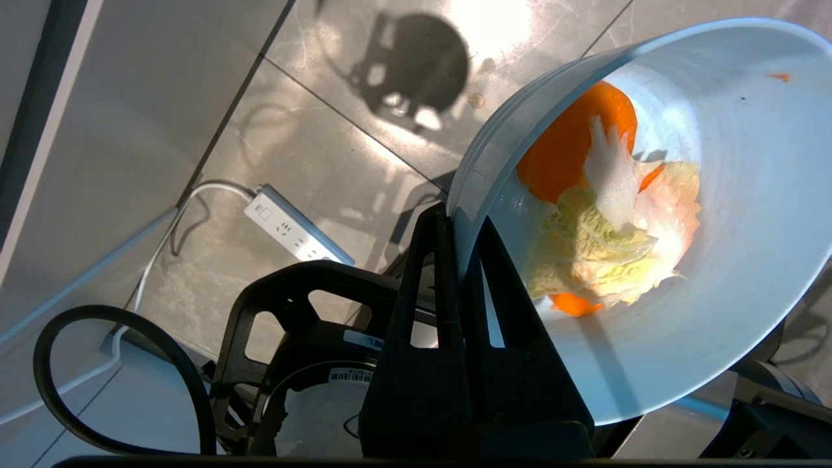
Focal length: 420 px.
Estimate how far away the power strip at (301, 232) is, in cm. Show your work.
Physical size ≈ 6.5 cm
Edge pixels: (286, 249), (311, 221)
Size in pixels = √((311 - 286)² + (249 - 221)²) = 38 px
Distance from the camera = focal length × physical size / size in pixels = 420 × 6.5 / 38 = 71.8 cm
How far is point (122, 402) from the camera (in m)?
0.76
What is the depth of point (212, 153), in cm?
69.2
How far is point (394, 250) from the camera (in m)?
0.77
